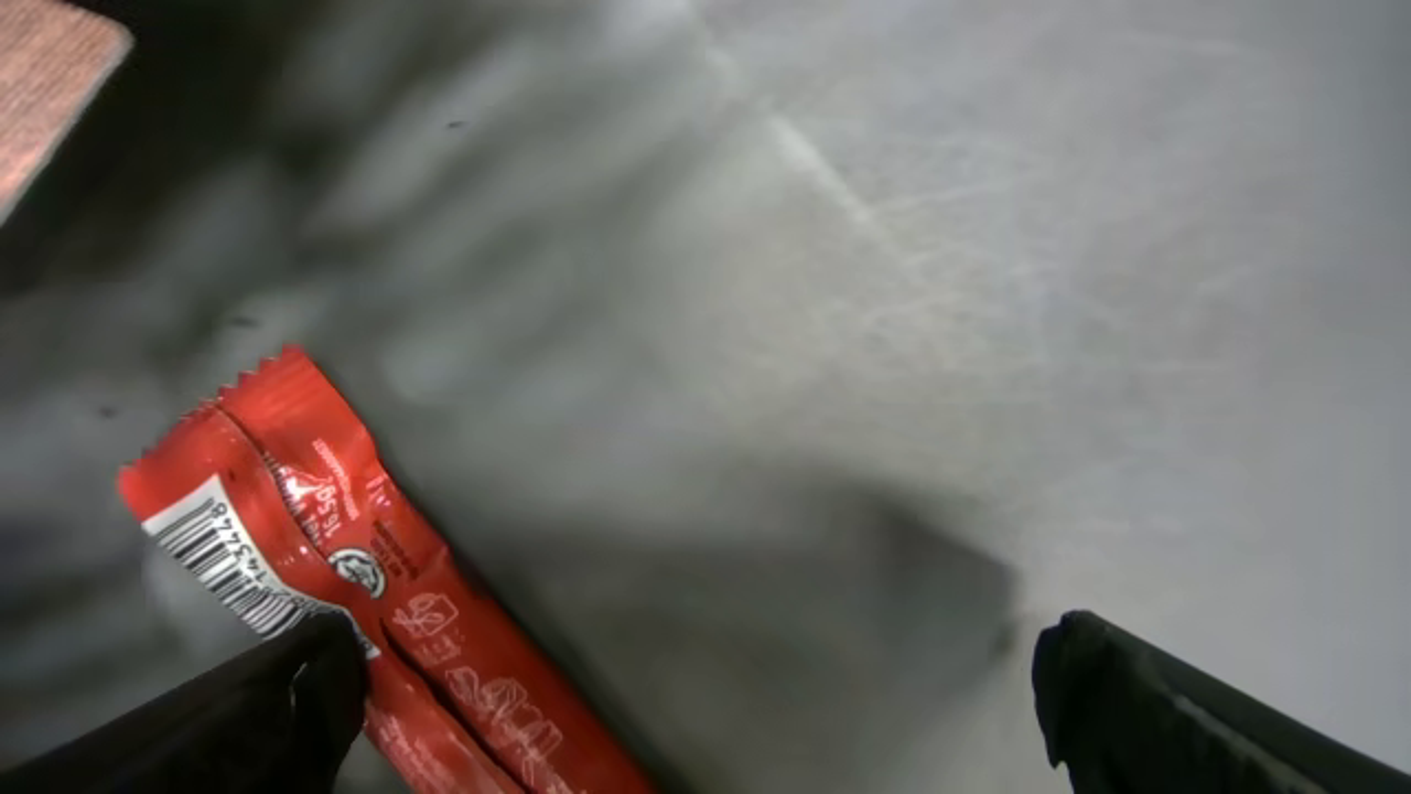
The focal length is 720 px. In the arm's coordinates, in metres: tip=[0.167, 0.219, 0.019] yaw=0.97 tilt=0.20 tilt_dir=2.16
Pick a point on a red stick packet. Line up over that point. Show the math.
Red stick packet: pixel (267, 462)
Where the gripper would land: (693, 588)
Gap right in the image ~ -0.057 m
Gap up in the image ~ 0.024 m
Image right, in the arm's axes = (cos(yaw), sin(yaw)) = (cos(0.97), sin(0.97)) = (0.565, 0.825)
Image up, in the arm's axes = (-sin(yaw), cos(yaw)) = (-0.825, 0.565)
Move = gap right * image right + gap up * image up = -0.057 * (0.565, 0.825) + 0.024 * (-0.825, 0.565) = (-0.052, -0.033) m
New position = tip + move = (0.167, 0.219) + (-0.052, -0.033) = (0.115, 0.186) m
Length of the move = sqrt((-0.052)**2 + (-0.033)**2) = 0.062 m
Lined up to begin with (within 0.02 m)? 0.062 >= 0.02, so no
